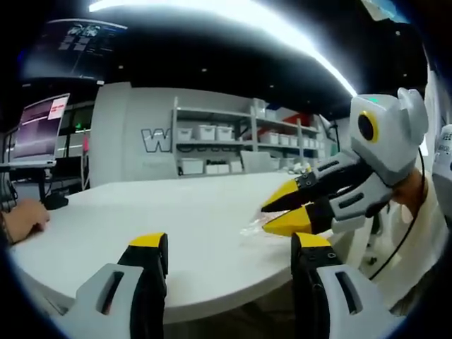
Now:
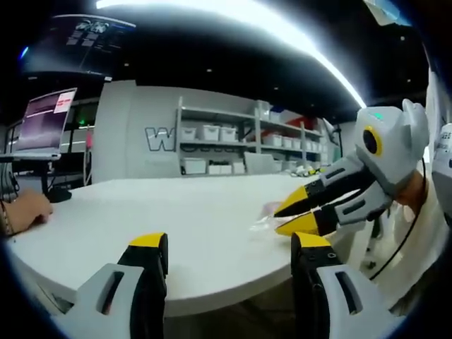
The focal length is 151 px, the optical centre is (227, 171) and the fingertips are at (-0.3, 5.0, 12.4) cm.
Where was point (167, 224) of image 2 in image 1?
[165, 225]
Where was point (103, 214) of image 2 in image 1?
[99, 219]
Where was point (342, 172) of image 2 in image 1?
[336, 165]
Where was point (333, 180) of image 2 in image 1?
[326, 173]
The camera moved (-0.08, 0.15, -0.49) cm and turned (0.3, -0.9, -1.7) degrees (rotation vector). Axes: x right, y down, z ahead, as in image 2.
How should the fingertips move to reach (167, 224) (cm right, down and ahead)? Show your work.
In image 1: (165, 225)
Lens distortion: too large to triangulate
Estimated depth ≈ 21.1 cm
Right of the camera ≈ -9.5 cm
Down from the camera ≈ 8.3 cm
From the fingertips = (right, down, depth) - fingertips = (-9.5, 8.3, 21.1) - (-0.3, 5.0, 12.4) = (-9.2, 3.3, 8.7) cm
Is that point where the fingertips would close? no
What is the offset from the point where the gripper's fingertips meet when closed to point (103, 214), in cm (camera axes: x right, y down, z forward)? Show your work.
In image 1: (99, 219)
Lens distortion: too large to triangulate
Estimated depth ≈ 20.5 cm
Right of the camera ≈ -23.8 cm
Down from the camera ≈ 8.3 cm
From the fingertips = (right, down, depth) - fingertips = (-23.8, 8.3, 20.5) - (-0.3, 5.0, 12.4) = (-23.5, 3.3, 8.1) cm
Is that point where the fingertips would close? no
